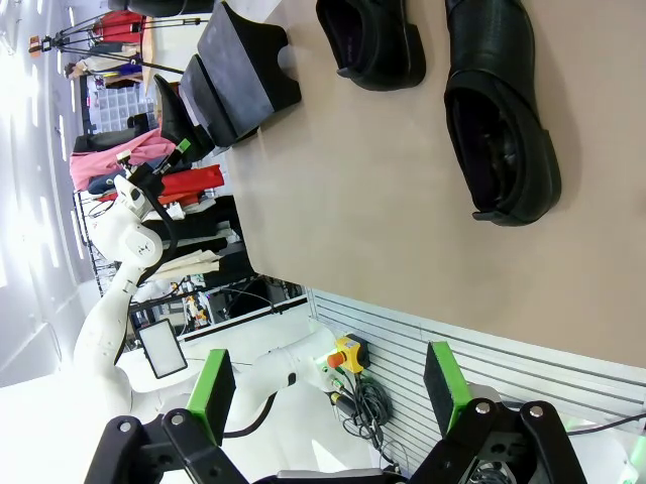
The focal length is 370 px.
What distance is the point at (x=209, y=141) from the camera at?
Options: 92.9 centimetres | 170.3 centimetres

92.9 centimetres

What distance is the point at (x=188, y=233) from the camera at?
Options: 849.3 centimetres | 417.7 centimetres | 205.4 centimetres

205.4 centimetres

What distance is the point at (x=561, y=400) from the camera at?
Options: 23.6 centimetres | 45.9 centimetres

45.9 centimetres

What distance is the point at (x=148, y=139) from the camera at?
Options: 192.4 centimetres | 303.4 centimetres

192.4 centimetres

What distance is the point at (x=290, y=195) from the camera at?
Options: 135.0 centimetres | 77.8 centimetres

77.8 centimetres

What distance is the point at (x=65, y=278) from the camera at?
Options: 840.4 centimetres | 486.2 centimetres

486.2 centimetres

